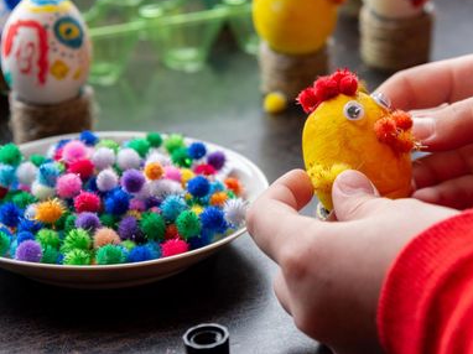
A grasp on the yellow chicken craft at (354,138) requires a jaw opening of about 4.4 cm.
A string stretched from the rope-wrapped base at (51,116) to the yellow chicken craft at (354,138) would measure 19.0 cm.
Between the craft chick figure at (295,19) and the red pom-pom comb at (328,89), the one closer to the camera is the red pom-pom comb.
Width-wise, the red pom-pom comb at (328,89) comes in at 0.9 cm.
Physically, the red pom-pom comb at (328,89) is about 2.6 cm in length.
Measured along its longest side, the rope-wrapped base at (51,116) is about 4.1 cm.
